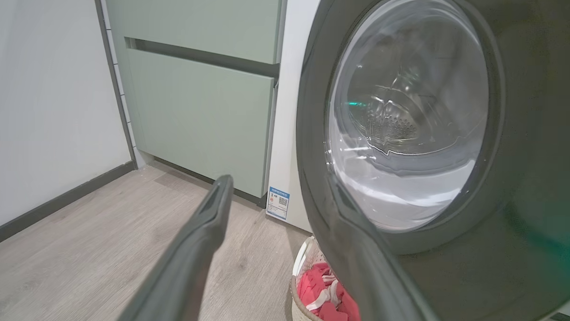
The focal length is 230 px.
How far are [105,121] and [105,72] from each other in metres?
0.17

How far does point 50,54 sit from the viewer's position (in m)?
0.60

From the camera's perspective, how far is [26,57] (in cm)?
56.3

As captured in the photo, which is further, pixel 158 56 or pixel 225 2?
pixel 158 56

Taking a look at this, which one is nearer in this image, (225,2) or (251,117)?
(225,2)

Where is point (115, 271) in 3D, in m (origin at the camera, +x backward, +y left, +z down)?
(-0.621, 0.457, 0.300)

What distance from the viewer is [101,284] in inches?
23.23

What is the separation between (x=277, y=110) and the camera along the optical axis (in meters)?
0.58

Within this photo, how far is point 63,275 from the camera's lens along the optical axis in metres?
0.59

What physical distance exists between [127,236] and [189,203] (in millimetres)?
210

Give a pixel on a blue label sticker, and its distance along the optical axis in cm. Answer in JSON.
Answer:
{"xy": [277, 203], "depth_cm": 74.4}

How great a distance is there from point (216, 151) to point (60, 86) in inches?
19.34

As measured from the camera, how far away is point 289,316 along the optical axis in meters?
0.56

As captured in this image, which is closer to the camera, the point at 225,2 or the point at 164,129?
the point at 225,2

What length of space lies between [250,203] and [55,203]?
64.4 cm

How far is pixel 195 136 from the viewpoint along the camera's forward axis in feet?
2.49

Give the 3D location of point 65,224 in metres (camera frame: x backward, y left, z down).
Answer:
(-0.719, 0.699, 0.206)

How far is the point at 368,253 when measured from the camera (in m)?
0.07
